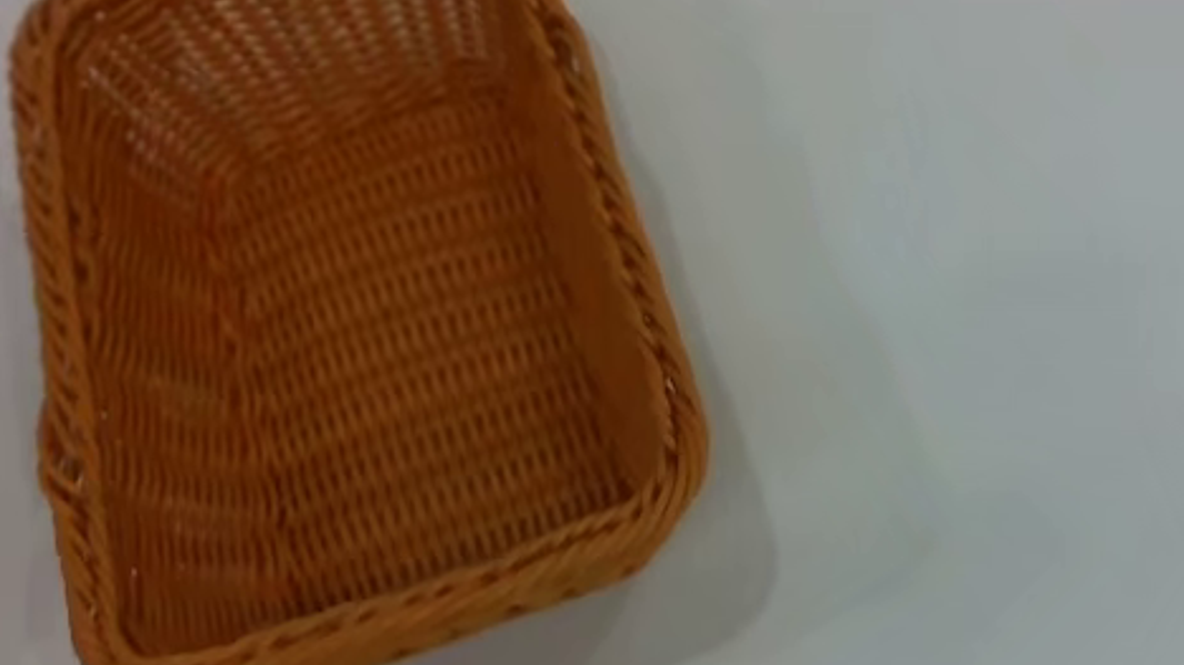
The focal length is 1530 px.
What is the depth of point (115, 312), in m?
0.534
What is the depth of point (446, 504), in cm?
55.7
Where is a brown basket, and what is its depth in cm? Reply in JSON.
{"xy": [347, 340], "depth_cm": 59.4}
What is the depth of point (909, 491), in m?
0.534
